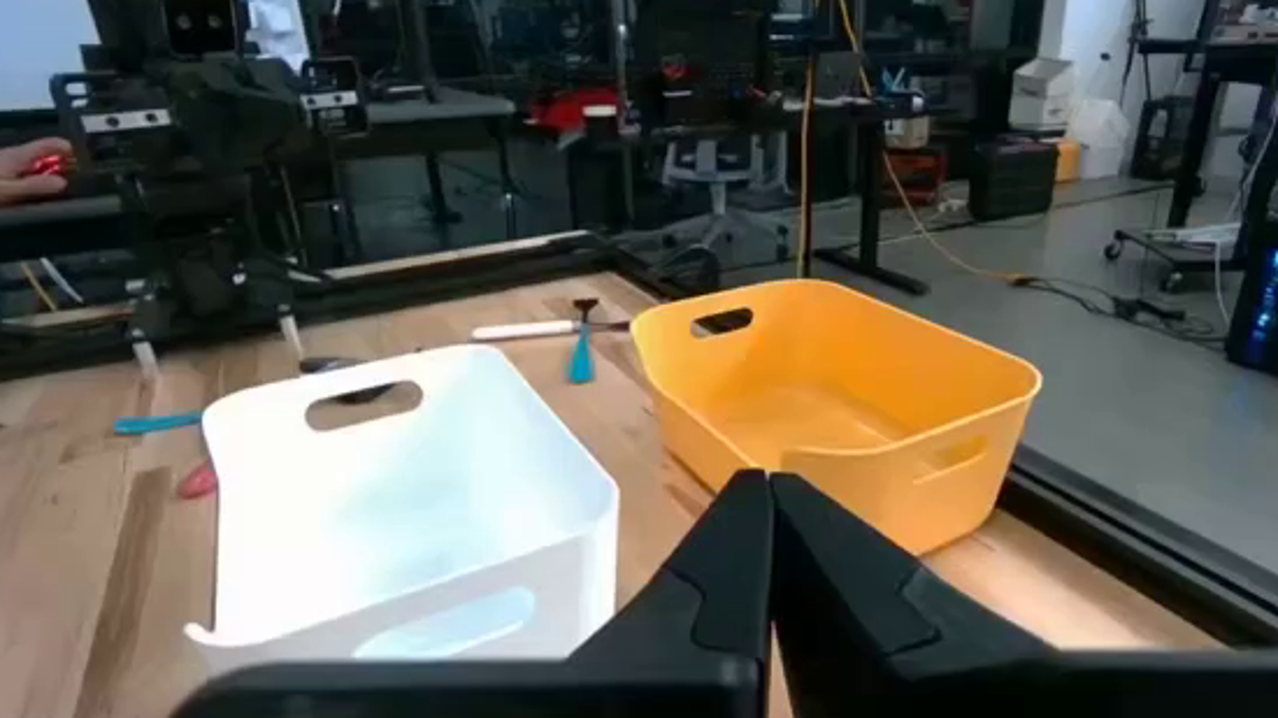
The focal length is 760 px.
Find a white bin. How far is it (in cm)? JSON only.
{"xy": [419, 523], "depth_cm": 38.9}
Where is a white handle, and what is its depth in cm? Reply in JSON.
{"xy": [558, 326], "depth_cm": 64.8}
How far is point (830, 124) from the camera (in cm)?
284.8
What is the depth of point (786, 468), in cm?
32.2
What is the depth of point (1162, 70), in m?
5.206
